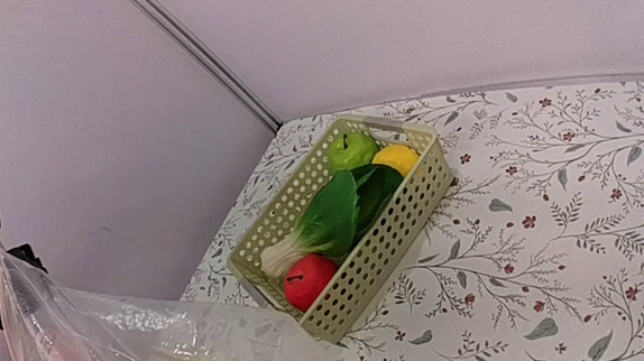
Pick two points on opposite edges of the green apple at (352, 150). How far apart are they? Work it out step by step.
Physical span ≈ 7.5 cm
Edges: (328, 156), (377, 145)
Span in pixels = √((377 − 328)² + (156 − 145)²) = 50 px
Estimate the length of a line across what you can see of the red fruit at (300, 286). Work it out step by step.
Physical span ≈ 6.8 cm
Edges: (289, 302), (323, 257)
Span in pixels = √((323 − 289)² + (302 − 257)²) = 56 px
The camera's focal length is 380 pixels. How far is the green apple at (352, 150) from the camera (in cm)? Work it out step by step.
Distance from the camera = focal length × physical span ÷ span in pixels = 380 × 7.5 ÷ 50 = 57.0 cm
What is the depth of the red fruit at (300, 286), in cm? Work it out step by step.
Distance from the camera = focal length × physical span ÷ span in pixels = 380 × 6.8 ÷ 56 = 46.1 cm
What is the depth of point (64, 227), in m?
0.652
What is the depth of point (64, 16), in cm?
60.1
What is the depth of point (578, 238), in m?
0.316
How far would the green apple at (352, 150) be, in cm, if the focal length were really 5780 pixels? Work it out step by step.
Distance from the camera = focal length × physical span ÷ span in pixels = 5780 × 7.5 ÷ 50 = 867.0 cm
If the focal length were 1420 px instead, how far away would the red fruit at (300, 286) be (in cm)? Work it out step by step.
Distance from the camera = focal length × physical span ÷ span in pixels = 1420 × 6.8 ÷ 56 = 172.4 cm
